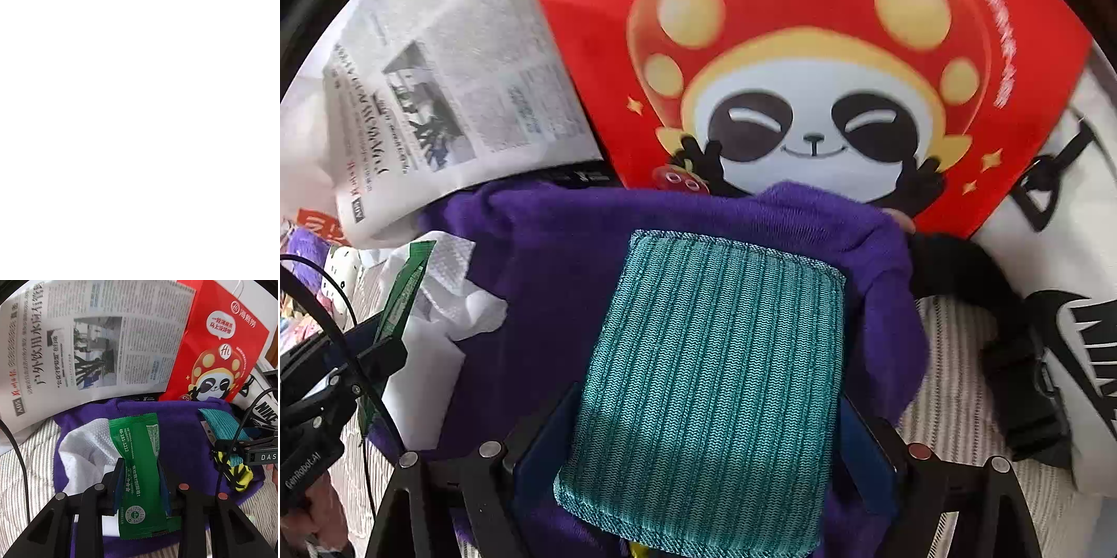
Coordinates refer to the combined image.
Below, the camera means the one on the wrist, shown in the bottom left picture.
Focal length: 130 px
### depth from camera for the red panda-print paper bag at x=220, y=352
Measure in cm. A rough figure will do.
About 19 cm

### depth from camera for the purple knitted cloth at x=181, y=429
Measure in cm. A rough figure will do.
About 24 cm

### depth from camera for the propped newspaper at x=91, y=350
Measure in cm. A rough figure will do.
About 15 cm

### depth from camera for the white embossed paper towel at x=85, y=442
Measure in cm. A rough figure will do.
About 14 cm

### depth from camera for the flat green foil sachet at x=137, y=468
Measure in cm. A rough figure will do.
About 11 cm

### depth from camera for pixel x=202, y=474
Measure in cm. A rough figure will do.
About 18 cm

